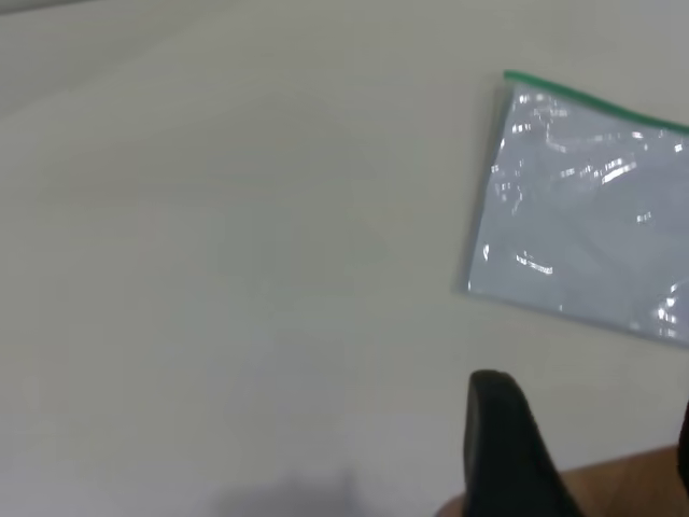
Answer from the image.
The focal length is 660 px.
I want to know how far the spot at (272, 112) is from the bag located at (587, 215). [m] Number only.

0.334

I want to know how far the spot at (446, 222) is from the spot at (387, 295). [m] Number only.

0.096

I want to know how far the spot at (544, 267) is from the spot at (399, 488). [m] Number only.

0.250

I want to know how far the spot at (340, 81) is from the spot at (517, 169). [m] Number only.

0.205

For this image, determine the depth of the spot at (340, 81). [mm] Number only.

693

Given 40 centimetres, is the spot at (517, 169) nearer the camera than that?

nope

